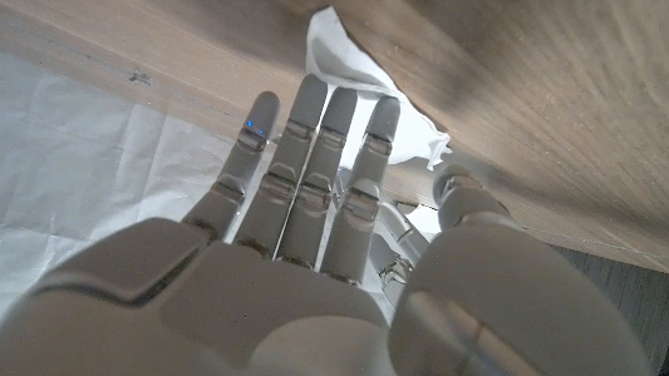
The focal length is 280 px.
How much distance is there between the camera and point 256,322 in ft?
0.192

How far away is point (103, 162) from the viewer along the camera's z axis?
1.561ft

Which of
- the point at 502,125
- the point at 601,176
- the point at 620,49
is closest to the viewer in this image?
the point at 620,49

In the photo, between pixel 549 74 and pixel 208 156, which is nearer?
pixel 549 74

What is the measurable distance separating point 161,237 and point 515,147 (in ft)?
0.592

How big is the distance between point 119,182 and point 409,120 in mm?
550

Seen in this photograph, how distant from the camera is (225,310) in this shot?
0.059 metres

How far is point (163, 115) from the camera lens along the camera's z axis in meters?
0.523

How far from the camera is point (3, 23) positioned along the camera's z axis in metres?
0.244

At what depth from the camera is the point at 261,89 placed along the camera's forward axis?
0.204 m

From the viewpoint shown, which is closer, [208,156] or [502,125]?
[502,125]

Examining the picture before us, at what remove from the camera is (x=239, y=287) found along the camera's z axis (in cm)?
6.5

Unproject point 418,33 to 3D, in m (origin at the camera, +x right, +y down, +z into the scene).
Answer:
(0.027, -0.048, 0.097)

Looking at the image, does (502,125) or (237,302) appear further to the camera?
(502,125)

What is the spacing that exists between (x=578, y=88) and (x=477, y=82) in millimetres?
30

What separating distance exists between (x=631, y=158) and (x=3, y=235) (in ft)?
2.426

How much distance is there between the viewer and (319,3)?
0.096 m

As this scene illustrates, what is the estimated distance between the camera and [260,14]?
112 mm

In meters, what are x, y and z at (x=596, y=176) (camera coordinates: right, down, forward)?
(0.151, -0.006, 0.176)

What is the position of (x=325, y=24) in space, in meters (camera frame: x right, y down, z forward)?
(-0.004, -0.055, 0.103)

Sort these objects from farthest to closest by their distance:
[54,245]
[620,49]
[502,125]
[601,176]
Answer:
[54,245] > [601,176] > [502,125] > [620,49]

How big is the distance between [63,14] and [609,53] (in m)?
0.282

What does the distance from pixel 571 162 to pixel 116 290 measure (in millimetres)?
210
